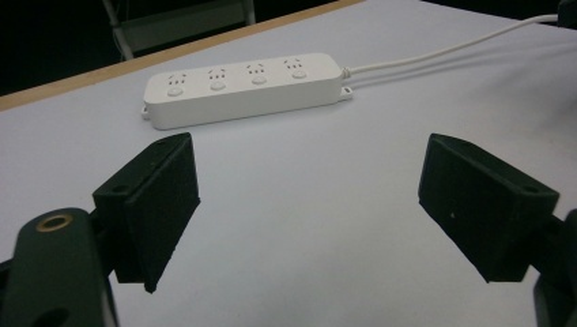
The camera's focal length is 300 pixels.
The longest measurement of the strip is around 19.7cm.
